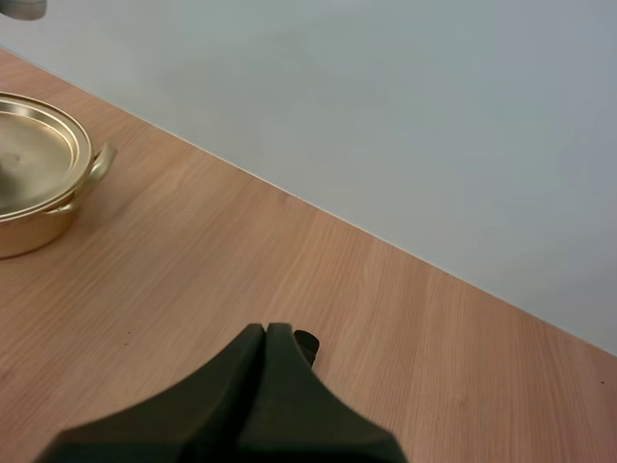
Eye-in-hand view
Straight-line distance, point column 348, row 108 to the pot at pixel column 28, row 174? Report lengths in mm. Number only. 301
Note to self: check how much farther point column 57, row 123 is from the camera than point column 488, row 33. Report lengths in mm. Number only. 55
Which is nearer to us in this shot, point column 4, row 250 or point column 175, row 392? point column 175, row 392
